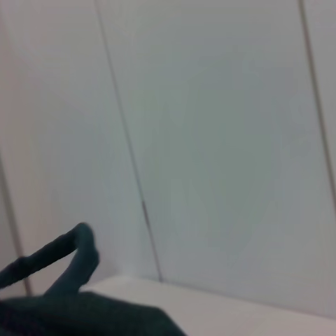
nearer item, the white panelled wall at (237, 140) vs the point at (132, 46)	the white panelled wall at (237, 140)
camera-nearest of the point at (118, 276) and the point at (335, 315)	the point at (335, 315)
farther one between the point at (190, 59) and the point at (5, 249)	the point at (5, 249)
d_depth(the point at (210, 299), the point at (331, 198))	0.183 m
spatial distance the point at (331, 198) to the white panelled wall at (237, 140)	0.139 m
